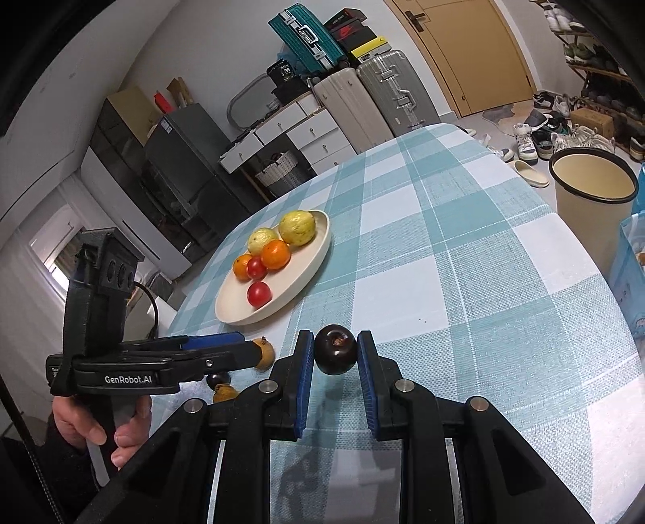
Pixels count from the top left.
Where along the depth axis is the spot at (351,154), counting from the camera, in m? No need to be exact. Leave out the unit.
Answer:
1.60
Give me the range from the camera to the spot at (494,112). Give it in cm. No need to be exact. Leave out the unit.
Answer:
134
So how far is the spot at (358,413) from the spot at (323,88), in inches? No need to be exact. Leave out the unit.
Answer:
68
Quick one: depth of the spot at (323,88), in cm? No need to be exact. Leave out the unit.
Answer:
125
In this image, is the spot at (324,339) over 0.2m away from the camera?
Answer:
Nope
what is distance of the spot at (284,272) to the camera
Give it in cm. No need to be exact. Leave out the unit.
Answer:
32
